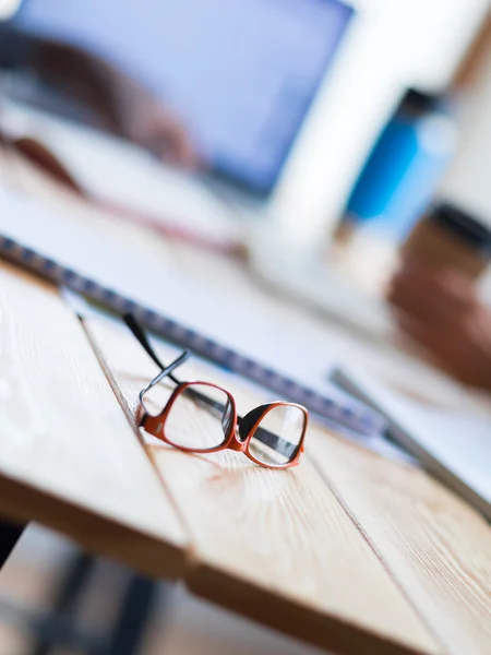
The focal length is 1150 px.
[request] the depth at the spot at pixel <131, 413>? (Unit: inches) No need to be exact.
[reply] 33 inches
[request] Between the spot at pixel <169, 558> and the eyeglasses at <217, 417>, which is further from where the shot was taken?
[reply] the eyeglasses at <217, 417>
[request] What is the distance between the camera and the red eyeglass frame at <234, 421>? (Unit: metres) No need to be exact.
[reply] 0.86 metres
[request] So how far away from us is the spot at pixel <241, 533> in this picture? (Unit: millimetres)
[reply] 749 millimetres
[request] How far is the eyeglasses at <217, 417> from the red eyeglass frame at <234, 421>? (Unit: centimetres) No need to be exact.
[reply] 6 centimetres
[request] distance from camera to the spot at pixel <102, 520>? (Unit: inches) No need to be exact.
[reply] 27 inches
